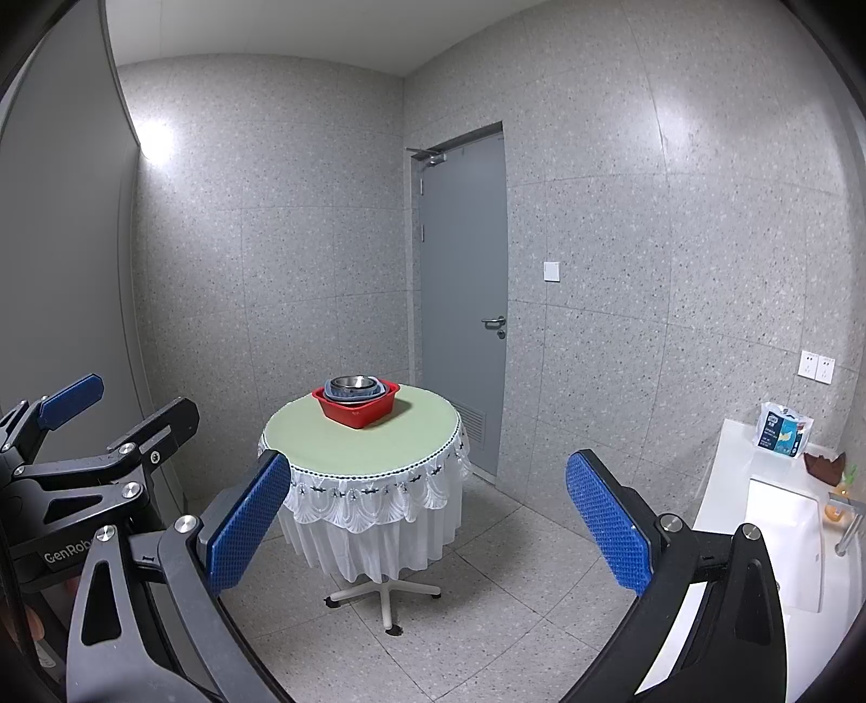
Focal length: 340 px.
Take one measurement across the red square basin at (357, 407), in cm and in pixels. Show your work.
Real size ≈ 21.4 cm
Edges: (322, 410), (393, 401)
Size in the image = √((393 − 322)² + (410 − 401)²) = 72 px
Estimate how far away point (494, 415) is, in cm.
203.1
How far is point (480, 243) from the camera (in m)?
1.84
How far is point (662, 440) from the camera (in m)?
1.12
